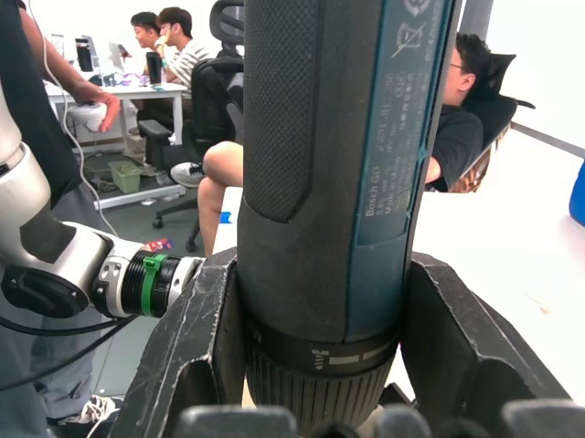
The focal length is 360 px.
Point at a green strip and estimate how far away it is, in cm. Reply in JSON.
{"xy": [151, 264], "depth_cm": 31.8}
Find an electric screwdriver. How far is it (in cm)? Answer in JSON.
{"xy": [344, 72], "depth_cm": 5.4}
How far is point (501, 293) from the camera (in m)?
0.445
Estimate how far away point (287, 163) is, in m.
0.060
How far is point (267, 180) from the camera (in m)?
0.063
